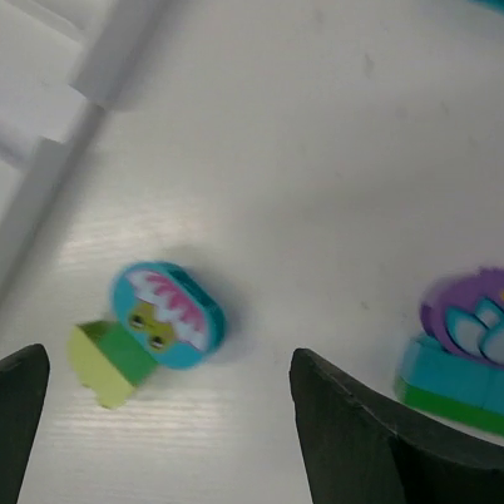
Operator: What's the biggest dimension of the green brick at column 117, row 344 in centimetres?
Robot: 3.3 cm
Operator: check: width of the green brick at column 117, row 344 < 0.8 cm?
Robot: No
